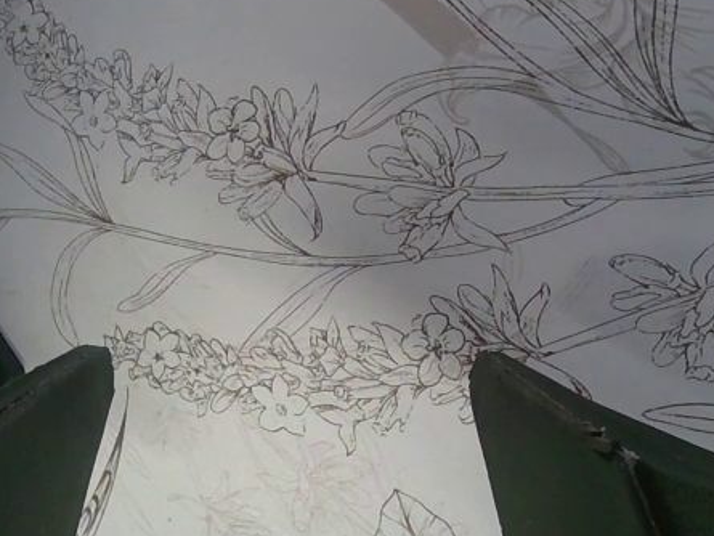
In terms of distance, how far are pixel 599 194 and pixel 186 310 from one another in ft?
0.459

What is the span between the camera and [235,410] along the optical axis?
21.7 centimetres

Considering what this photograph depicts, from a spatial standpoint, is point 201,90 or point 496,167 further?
point 201,90

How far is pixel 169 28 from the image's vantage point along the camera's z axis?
226 mm

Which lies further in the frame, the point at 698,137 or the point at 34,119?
the point at 34,119

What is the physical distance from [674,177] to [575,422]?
0.105 m

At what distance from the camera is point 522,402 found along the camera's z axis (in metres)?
0.122

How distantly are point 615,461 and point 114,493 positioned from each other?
0.203m

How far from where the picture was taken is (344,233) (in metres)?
0.206

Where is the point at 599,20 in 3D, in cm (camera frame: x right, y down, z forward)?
(6.7, -6.9, 18.4)

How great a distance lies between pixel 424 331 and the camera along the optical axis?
7.80 inches

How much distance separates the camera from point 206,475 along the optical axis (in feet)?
0.724

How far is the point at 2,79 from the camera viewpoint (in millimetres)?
251

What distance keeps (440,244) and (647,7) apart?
85mm

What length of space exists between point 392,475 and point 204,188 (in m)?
0.117

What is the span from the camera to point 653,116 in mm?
180

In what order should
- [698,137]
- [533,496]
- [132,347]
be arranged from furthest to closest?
[132,347] > [698,137] > [533,496]

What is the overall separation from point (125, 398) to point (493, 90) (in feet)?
0.552

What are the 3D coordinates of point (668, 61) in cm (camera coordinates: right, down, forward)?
(8.4, -5.6, 17.9)

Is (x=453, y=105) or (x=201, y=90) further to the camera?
(x=201, y=90)

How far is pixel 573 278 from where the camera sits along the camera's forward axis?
0.186m

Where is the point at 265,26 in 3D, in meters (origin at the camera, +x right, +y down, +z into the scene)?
(-0.031, -0.082, 0.215)

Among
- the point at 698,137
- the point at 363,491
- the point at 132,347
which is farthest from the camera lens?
the point at 132,347
